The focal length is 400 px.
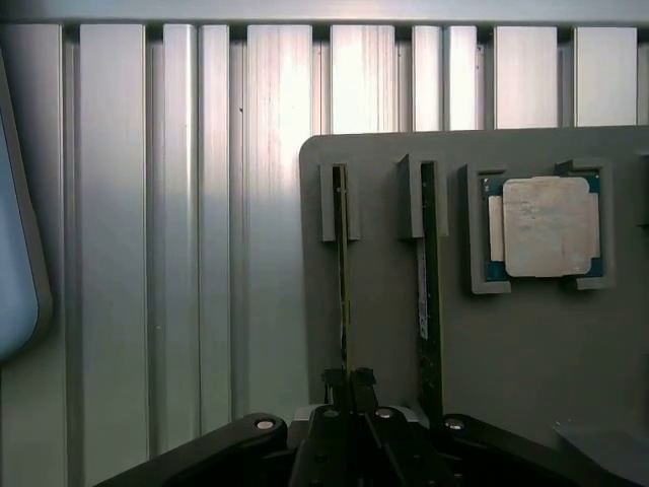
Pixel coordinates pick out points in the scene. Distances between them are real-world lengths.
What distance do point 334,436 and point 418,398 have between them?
101mm

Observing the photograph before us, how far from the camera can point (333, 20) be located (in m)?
0.193

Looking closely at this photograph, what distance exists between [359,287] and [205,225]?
0.080 metres

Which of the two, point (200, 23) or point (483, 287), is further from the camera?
point (200, 23)

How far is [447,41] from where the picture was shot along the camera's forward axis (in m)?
0.194

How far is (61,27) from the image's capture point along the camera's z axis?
0.191 meters

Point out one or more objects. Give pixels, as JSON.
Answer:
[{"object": "ram", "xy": [344, 274]}]

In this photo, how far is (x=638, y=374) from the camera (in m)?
0.186

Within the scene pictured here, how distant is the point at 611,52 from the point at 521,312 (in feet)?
0.447

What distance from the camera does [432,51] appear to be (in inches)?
7.63

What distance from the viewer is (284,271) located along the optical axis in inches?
7.54

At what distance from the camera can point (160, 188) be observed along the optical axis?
0.194 metres

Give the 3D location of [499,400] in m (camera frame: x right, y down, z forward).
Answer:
(0.082, 0.071, 0.184)

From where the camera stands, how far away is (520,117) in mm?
193

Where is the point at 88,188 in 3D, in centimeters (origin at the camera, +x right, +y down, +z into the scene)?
(-11.4, -2.9, 19.2)

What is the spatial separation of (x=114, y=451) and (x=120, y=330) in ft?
0.195
